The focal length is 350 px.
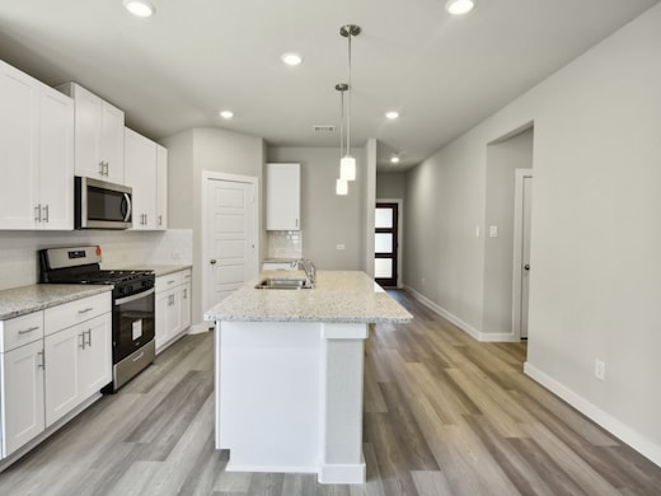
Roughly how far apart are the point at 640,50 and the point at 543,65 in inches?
26.0

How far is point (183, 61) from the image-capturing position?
104 inches

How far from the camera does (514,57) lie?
8.60 ft

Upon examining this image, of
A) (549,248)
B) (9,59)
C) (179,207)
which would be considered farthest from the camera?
(179,207)

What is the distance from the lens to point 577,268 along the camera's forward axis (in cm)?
270

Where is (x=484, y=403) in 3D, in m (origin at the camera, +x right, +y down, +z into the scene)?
(1.16, 1.18, 2.70)

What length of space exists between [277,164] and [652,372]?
4.35 m

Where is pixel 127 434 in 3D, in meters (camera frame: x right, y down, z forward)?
(-1.29, 1.18, 2.15)

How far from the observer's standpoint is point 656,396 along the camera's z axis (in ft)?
6.82

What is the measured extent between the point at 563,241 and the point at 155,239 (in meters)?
4.23

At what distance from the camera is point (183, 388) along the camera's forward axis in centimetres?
279

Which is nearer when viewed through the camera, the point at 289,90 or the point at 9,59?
the point at 9,59

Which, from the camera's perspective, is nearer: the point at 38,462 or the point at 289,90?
the point at 38,462

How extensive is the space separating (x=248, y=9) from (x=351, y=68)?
3.27 ft

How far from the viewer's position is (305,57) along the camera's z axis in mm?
2598

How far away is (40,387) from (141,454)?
70cm

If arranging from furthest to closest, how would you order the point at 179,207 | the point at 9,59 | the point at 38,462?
the point at 179,207 > the point at 9,59 > the point at 38,462

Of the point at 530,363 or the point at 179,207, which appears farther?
the point at 179,207

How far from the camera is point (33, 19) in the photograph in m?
1.97

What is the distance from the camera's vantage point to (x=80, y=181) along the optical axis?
2.64m

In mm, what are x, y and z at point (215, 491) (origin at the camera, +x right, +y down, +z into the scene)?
(-574, 1203, 1703)

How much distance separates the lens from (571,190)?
2.77 meters

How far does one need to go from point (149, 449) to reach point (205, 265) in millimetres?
2488
